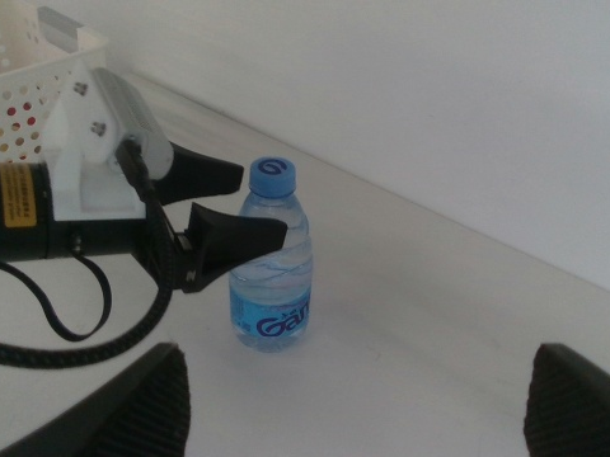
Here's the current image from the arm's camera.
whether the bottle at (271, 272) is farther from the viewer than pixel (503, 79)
no
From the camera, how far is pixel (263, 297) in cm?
43.2 cm
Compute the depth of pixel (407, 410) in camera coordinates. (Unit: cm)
44.3 cm
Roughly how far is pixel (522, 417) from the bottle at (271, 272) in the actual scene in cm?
22.7 cm
